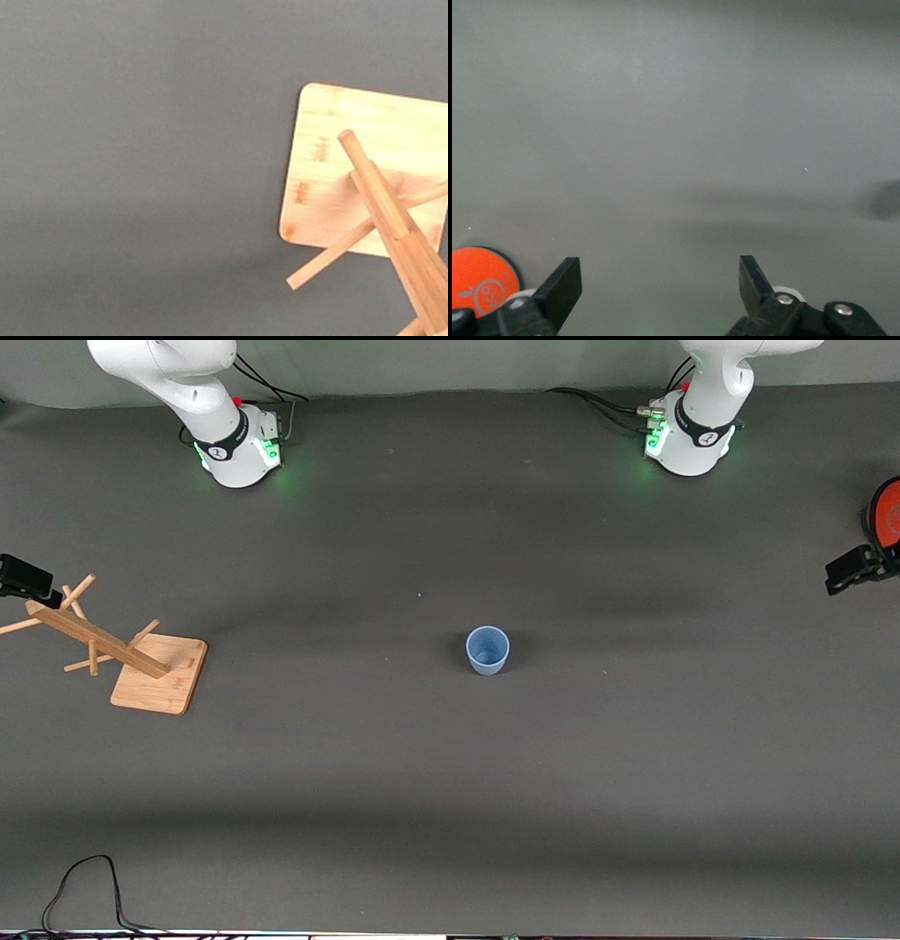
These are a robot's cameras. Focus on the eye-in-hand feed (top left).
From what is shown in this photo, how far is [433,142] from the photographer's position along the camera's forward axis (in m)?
0.571

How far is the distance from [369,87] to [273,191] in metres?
0.141

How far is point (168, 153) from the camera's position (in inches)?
23.80

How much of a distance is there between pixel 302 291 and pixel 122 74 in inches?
11.34

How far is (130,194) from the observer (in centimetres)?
61.6

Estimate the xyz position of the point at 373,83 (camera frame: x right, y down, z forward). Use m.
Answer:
(0.146, -0.082, 0.573)

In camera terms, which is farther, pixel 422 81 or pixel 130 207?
pixel 130 207

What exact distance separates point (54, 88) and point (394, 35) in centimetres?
33.8

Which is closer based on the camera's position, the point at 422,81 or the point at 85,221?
the point at 422,81

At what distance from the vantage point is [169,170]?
1.994ft

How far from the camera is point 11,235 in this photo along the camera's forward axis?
0.636m

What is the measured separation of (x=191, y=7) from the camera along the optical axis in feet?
1.882

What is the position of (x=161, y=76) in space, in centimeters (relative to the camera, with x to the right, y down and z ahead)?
(-6.1, -9.0, 59.0)

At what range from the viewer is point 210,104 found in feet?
1.938

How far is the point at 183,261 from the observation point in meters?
0.626

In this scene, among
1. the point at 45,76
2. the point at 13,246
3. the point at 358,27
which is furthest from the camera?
the point at 13,246

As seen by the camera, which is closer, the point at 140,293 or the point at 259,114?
the point at 259,114

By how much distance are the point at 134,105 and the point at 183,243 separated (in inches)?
5.92

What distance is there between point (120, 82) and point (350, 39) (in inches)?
8.99

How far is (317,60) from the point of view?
0.573 meters

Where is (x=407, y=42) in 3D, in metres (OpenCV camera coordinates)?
(0.177, -0.121, 0.562)

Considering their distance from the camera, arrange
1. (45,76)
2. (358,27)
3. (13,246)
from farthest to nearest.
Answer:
(13,246), (45,76), (358,27)

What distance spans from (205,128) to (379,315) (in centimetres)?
26.6
